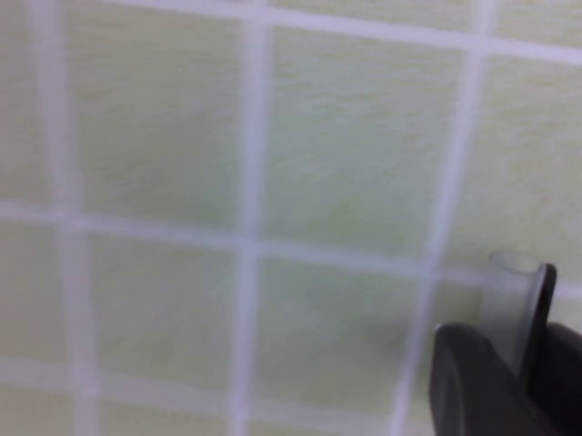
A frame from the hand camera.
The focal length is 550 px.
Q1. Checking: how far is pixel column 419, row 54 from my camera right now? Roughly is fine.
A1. Roughly 0.12 m.

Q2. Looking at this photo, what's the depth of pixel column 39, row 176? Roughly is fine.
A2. Roughly 0.14 m.

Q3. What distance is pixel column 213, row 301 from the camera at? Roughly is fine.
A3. Roughly 0.15 m.

